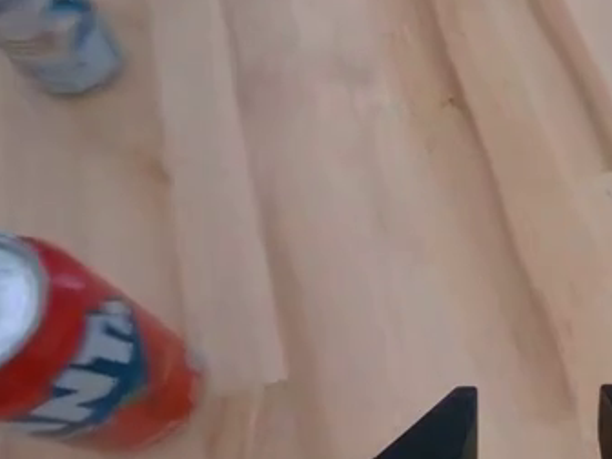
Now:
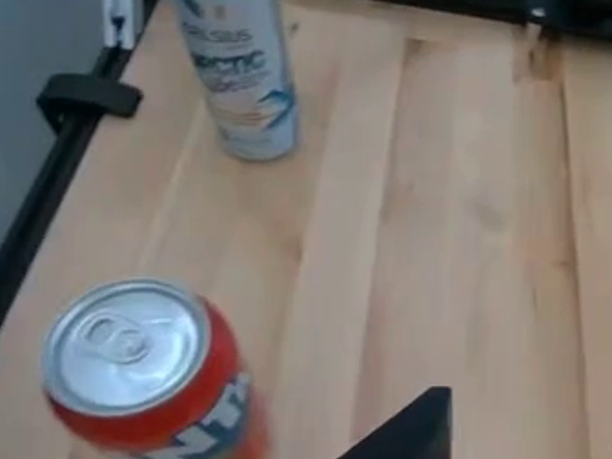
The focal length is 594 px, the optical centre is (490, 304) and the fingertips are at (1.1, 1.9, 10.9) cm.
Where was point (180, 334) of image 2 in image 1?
[14, 279]
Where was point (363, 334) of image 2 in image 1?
[261, 236]
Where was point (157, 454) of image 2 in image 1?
[48, 410]
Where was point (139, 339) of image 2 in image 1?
out of view
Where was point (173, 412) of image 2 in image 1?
[34, 361]
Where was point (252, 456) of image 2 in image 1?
[179, 388]
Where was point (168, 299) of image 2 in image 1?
out of view
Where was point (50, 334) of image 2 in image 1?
out of view
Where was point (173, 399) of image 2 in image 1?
[27, 348]
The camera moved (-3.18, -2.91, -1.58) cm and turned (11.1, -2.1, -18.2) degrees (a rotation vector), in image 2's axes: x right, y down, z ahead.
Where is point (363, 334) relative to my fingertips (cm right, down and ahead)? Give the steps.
Same point in image 1: (261, 236)
Lens distortion: small
Without the rotation = (261, 236) rotated by (-11.1, 2.1, 18.2) degrees = (302, 287)
Parallax in x = 302 − 363 = -61 px
Pixels from centre = 302 − 490 = -188 px
Depth = (focal length × move right − pixels from centre × move ahead) ÷ parallax = (594 × (-3.18) − (-188) × (-1.58)) ÷ (-61) = (-1888.92 − 297.04) ÷ (-61) = -2185.96 ÷ (-61) = 35.8 cm
Right of the camera = (x − centre x) × depth ÷ focal length = (363 − 490) × 35.8 ÷ 594 = -7.7 cm
Down from the camera = (y − centre y) × depth ÷ focal length = (334 − 304) × 35.8 ÷ 594 = 1.8 cm
Offset = (right, down, depth) − fingertips = (-7.7, 1.8, 35.8) − (1.1, 1.9, 10.9) = (-8.8, -0.1, 24.9) cm
If I closed now, would that point be between the fingertips? no
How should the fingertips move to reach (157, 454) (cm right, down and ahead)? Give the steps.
Same point in image 1: (48, 410)
Lens distortion: small
Without the rotation = (48, 410) rotated by (-11.1, 2.1, 18.2) degrees = (39, 383)
Parallax in x = 39 − 157 = -118 px
Pixels from centre = 39 − 490 = -451 px
Depth = (focal length × move right − pixels from centre × move ahead) ÷ parallax = (594 × (-3.18) − (-451) × (-1.58)) ÷ (-118) = (-1888.92 − 712.58) ÷ (-118) = -2601.5 ÷ (-118) = 22.0 cm
Right of the camera ≈ -12.5 cm
Down from the camera ≈ 5.6 cm
Offset = (right, down, depth) − fingertips = (-12.5, 5.6, 22.0) − (1.1, 1.9, 10.9) = (-13.6, 3.7, 11.1) cm
If I closed now, would that point be between the fingertips? no
